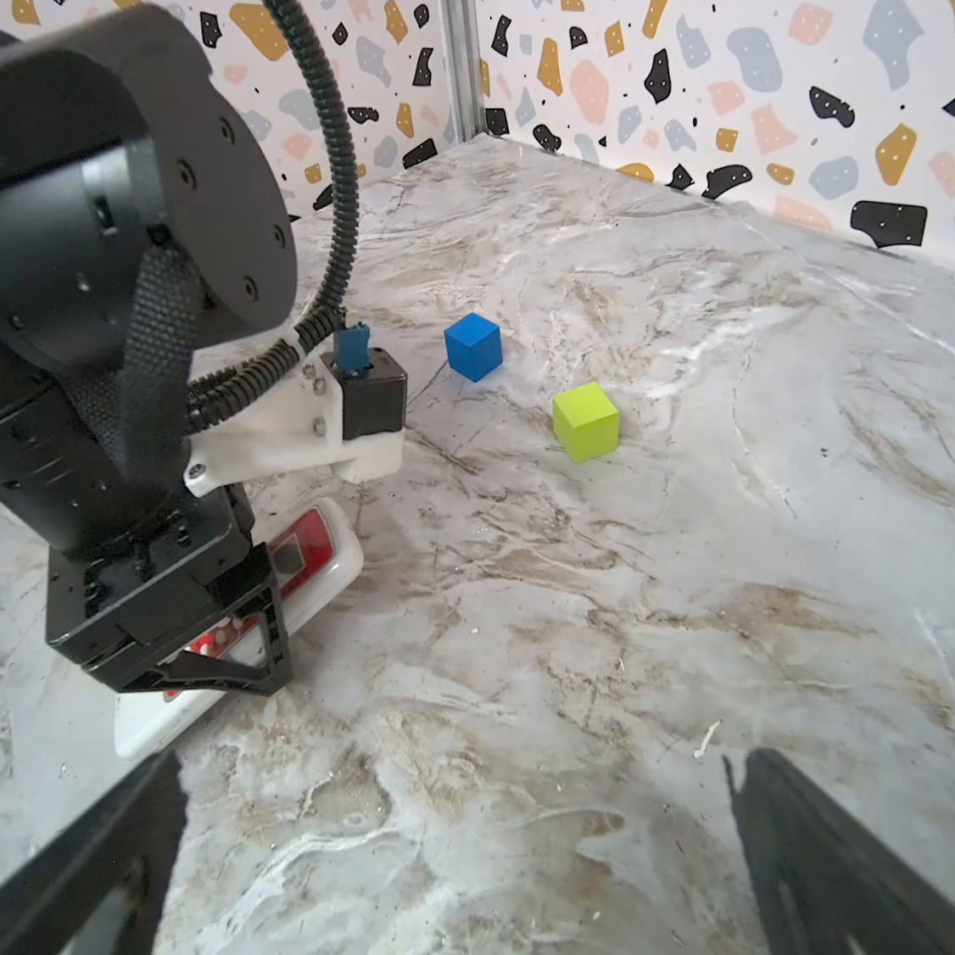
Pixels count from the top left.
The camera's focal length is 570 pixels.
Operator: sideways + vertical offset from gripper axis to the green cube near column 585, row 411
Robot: right: 77 millimeters, then down: 43 millimeters
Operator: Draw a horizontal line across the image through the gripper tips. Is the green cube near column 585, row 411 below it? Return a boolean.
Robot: false
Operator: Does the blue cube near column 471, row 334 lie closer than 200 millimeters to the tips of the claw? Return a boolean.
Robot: false
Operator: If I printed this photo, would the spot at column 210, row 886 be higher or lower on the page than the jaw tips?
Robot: lower
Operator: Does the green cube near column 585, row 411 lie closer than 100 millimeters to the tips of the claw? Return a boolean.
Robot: false
